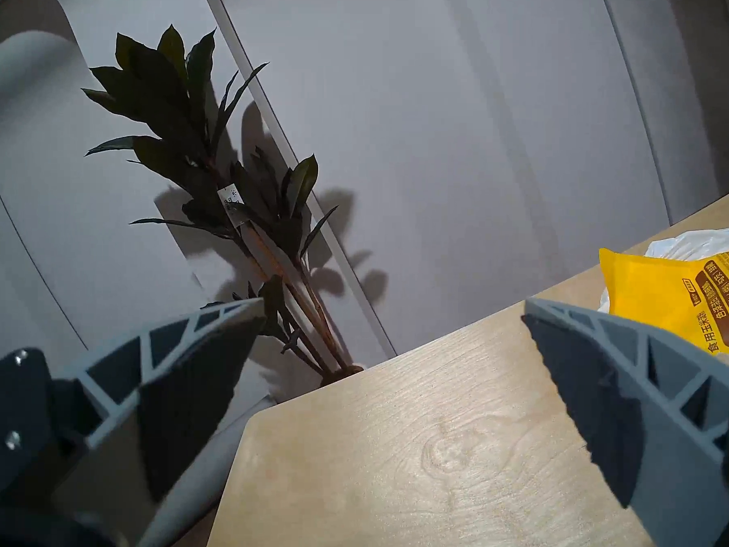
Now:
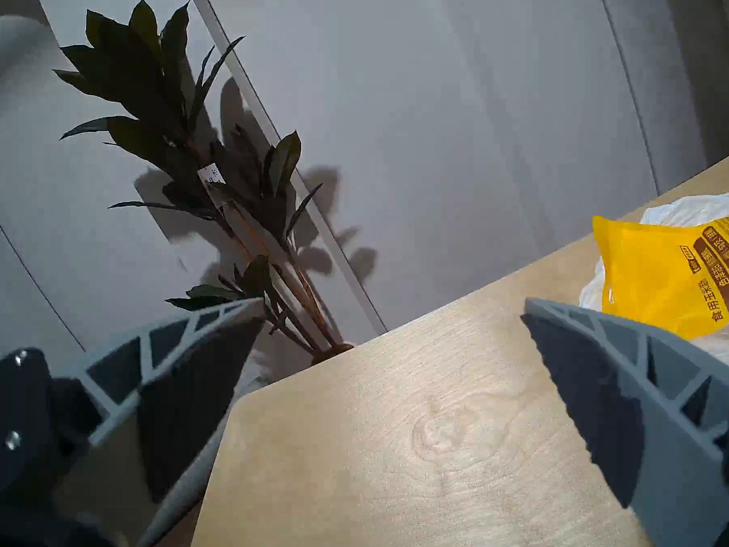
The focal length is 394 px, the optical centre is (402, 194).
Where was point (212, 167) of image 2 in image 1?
[232, 188]
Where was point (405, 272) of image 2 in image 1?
[416, 296]
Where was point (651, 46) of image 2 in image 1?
[664, 76]
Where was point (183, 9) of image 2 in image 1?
[210, 36]
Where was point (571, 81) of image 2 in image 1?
[583, 110]
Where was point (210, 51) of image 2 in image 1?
[234, 76]
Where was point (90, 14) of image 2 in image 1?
[121, 38]
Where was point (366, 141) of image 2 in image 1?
[380, 165]
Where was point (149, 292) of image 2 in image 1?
[164, 308]
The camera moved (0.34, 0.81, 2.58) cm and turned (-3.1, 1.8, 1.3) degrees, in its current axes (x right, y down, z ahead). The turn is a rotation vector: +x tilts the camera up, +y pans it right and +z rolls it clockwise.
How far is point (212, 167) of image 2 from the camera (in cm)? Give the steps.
Match in image 1: (232, 188)
Lens distortion: small
Without the rotation = (232, 188) rotated by (3.1, -1.8, -1.3) degrees = (216, 170)
Disparity in x = 216 - 212 = 4 px, too small to triangulate
Depth ≈ 116.6 cm
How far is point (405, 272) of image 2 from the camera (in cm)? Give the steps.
Match in image 1: (416, 296)
Lens distortion: small
Without the rotation = (416, 296) rotated by (3.1, -1.8, -1.3) degrees = (406, 273)
Disparity in x = 406 - 405 = 1 px, too small to triangulate
Depth ≈ 170.9 cm
